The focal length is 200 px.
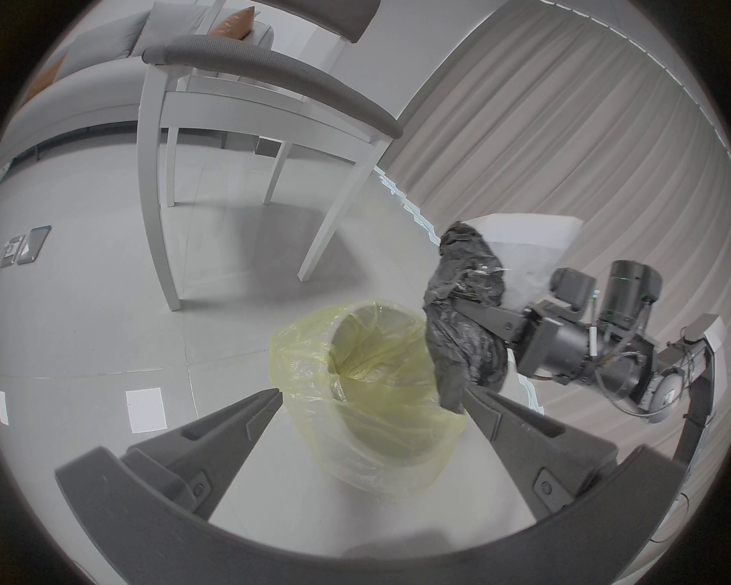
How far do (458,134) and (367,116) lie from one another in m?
1.615

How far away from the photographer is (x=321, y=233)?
0.445 meters

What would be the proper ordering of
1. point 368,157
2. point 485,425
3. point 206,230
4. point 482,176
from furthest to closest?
point 482,176 > point 206,230 > point 368,157 > point 485,425

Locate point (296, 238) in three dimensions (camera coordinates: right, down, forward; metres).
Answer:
(-0.241, -0.188, 0.645)

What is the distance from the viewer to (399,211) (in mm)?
1439

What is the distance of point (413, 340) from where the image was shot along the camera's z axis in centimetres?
34.4

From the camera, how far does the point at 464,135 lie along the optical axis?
1.177 meters

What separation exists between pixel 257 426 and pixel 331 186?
1209 millimetres

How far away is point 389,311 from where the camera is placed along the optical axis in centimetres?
31.6

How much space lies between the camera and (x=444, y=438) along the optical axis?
0.207m

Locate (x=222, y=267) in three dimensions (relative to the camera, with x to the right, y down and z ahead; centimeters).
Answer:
(-36.9, -6.7, 43.5)

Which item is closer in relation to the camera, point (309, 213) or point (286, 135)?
point (286, 135)

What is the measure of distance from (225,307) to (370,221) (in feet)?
2.764

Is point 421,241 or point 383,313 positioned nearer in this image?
point 383,313

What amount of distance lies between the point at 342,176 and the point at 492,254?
1.379 metres

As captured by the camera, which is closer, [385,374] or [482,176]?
[385,374]

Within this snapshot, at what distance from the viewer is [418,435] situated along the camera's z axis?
0.202 m

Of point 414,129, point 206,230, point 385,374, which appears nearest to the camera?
point 385,374

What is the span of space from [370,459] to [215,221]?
685 millimetres

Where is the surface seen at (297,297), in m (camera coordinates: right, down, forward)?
(-0.187, 0.010, 0.518)

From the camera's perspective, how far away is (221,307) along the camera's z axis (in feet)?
1.260

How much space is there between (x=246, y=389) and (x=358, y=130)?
49.7cm

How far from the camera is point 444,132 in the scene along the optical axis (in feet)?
4.211
